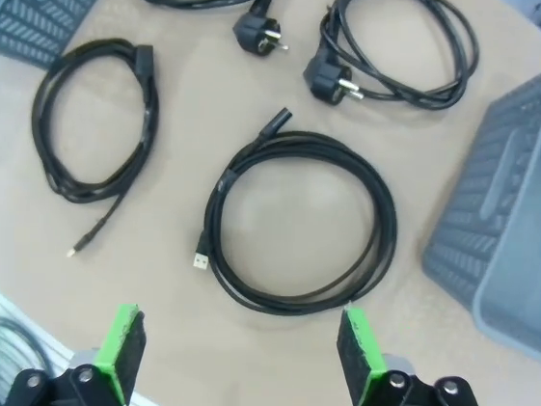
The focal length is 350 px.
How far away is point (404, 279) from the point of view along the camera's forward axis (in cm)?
30.8

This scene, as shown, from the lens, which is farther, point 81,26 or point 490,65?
point 81,26

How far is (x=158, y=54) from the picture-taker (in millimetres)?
316

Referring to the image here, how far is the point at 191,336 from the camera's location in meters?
0.322

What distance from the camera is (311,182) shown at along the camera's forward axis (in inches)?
12.25

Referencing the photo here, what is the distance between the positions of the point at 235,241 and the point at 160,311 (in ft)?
0.348

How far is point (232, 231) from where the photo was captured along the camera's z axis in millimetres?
316

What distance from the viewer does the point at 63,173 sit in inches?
12.54

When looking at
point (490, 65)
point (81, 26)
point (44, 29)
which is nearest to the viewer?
point (44, 29)

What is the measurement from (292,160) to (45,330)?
0.342 metres

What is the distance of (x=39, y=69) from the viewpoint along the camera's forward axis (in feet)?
1.061

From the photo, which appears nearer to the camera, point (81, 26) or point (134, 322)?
point (134, 322)

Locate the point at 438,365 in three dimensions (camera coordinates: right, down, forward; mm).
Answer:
(175, 169, 308)

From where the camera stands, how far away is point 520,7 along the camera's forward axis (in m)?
1.083

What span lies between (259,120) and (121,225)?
16.8cm

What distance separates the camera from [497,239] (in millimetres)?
186

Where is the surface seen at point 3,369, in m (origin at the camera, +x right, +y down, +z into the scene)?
(-0.551, 0.332, 0.504)

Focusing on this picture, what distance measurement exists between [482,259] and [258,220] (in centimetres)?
19.1

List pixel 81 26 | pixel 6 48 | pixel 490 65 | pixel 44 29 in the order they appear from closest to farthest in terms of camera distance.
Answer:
pixel 6 48 < pixel 44 29 < pixel 490 65 < pixel 81 26

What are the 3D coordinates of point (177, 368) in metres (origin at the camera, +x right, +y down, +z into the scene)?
(-0.097, 0.170, 0.325)

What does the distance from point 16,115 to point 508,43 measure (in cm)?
56.4

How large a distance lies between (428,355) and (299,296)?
154 mm
